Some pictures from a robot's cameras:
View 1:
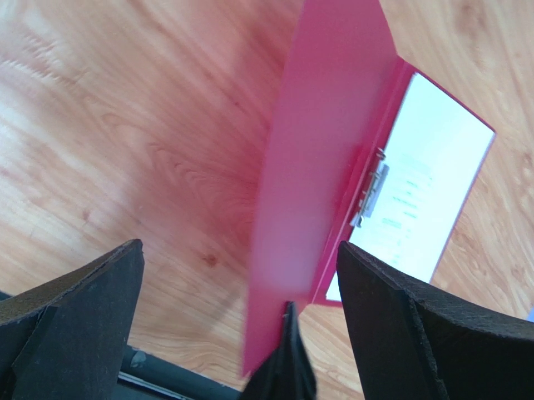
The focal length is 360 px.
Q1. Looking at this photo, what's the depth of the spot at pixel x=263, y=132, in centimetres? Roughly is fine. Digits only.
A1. 36

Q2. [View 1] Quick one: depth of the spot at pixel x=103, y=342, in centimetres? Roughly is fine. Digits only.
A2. 10

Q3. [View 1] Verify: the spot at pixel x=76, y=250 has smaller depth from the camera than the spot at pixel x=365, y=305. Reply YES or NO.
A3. NO

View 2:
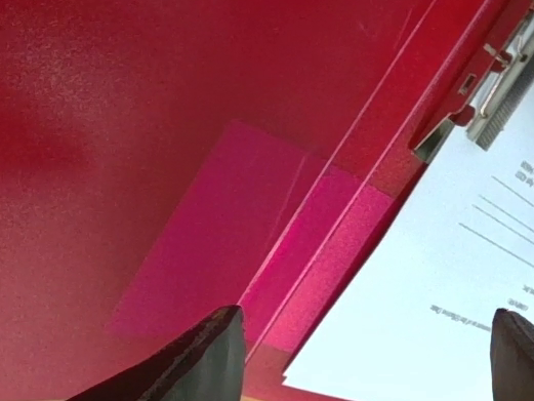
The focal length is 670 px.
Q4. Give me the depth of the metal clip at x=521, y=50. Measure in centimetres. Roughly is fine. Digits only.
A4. 23

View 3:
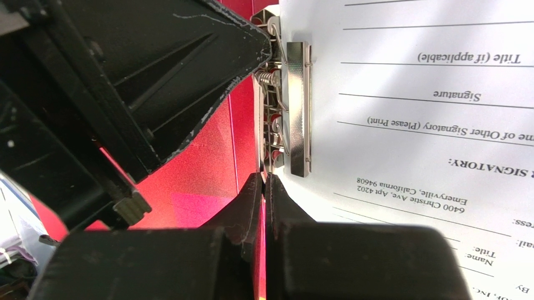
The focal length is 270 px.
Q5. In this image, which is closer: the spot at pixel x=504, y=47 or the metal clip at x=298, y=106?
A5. spot at pixel x=504, y=47

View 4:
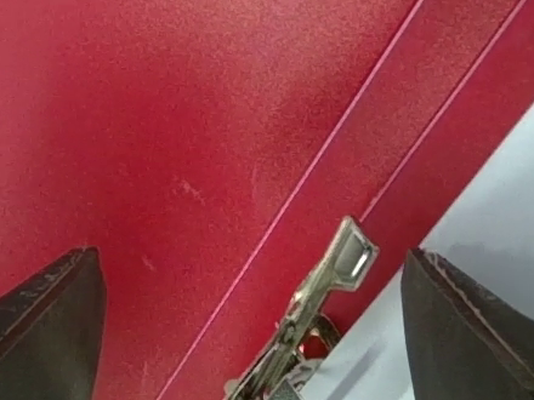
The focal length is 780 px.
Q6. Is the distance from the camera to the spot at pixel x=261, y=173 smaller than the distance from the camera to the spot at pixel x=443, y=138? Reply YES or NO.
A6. NO

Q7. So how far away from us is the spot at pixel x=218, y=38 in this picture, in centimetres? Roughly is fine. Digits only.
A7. 20

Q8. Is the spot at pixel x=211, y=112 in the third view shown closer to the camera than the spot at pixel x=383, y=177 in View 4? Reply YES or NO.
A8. YES

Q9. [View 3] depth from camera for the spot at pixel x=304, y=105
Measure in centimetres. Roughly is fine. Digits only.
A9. 13

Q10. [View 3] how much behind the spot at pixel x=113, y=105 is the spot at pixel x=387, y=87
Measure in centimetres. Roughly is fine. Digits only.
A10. 4

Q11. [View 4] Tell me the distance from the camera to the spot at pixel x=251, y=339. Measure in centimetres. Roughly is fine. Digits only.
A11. 20

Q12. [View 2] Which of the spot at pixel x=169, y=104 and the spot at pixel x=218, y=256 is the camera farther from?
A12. spot at pixel x=218, y=256

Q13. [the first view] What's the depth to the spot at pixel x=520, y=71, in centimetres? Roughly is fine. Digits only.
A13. 56

